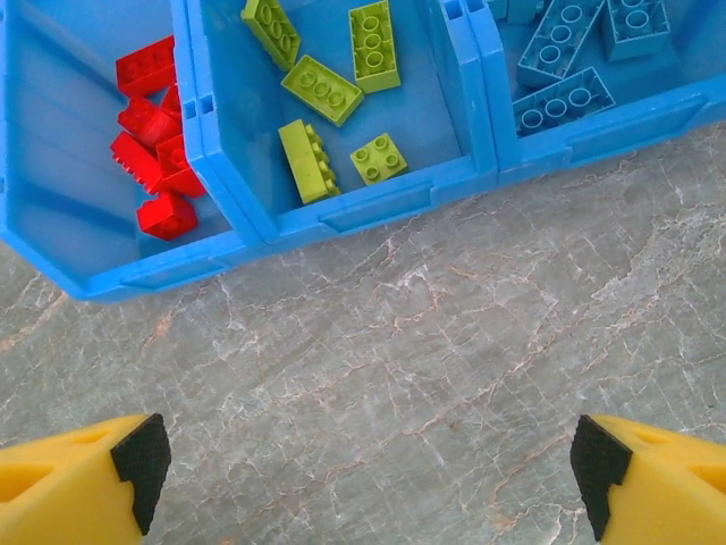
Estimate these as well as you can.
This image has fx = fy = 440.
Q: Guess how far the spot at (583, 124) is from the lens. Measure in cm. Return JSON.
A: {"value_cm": 25.0}
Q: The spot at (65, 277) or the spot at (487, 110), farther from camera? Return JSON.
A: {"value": "spot at (65, 277)"}
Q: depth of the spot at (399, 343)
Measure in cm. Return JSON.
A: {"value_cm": 30.7}
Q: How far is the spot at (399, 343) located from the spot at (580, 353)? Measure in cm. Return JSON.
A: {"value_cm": 11.5}
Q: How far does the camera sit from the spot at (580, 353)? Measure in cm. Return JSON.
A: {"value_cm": 27.7}
